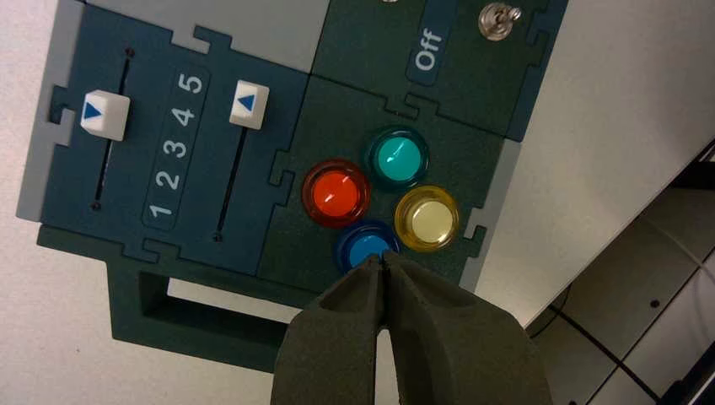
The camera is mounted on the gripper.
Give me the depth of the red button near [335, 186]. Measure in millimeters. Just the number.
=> 168
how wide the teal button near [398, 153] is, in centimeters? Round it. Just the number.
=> 2
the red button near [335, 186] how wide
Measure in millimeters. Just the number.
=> 32
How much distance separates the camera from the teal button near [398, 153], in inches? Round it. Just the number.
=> 7
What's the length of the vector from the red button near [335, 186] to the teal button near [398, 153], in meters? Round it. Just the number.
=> 0.03
